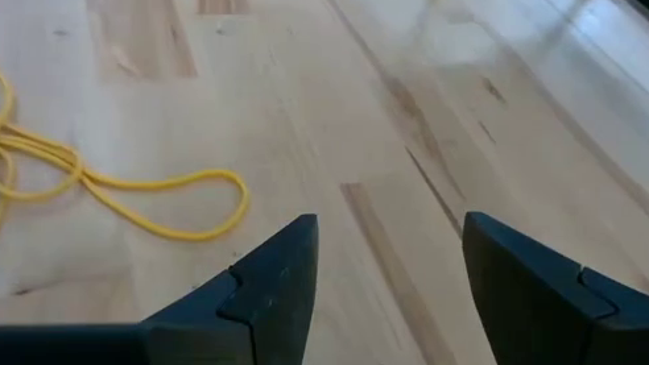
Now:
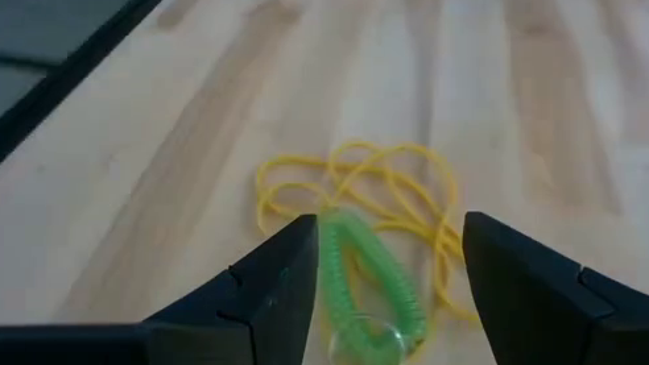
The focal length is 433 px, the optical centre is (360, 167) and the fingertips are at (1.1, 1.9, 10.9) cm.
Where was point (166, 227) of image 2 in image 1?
out of view
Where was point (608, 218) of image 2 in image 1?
[184, 83]
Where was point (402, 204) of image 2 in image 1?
out of view
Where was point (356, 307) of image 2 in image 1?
out of view
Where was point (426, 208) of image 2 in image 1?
out of view
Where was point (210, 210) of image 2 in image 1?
out of view
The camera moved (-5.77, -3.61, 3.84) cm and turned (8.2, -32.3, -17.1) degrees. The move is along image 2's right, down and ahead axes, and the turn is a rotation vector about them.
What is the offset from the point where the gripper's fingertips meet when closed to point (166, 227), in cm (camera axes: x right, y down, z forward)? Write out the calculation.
In image 1: out of view, so can't triangulate
Depth by eye ≈ 17.0 cm
Right of the camera = (x − centre x) × depth / focal length = (166 − 360) × 17.0 / 433 = -7.6 cm
Down from the camera = (y − centre y) × depth / focal length = (227 − 167) × 17.0 / 433 = 2.4 cm
Offset = (right, down, depth) − fingertips = (-7.6, 2.4, 17.0) − (1.1, 1.9, 10.9) = (-8.7, 0.5, 6.1) cm
Between the fingers? no
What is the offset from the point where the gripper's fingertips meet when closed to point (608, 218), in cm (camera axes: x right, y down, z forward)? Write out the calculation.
In image 1: (184, 83)
Lens distortion: small
With the camera's turn undone = (184, 83) rotated by (-8.2, 32.3, 17.1) degrees = (457, 140)
Shift in x = 457 − 608 = -151 px
Pixels from centre = 457 − 360 = 97 px
Depth = (focal length × move right − pixels from centre × move ahead) / shift = (433 × (-5.77) − 97 × 3.84) / (-151) = (-2498.41 − 372.48) / (-151) = -2870.89 / (-151) = 19.0 cm
Right of the camera = (x − centre x) × depth / focal length = (608 − 360) × 19.0 / 433 = 10.9 cm
Down from the camera = (y − centre y) × depth / focal length = (218 − 167) × 19.0 / 433 = 2.2 cm
Offset = (right, down, depth) − fingertips = (10.9, 2.2, 19.0) − (1.1, 1.9, 10.9) = (9.8, 0.3, 8.1) cm
Between the fingers? no
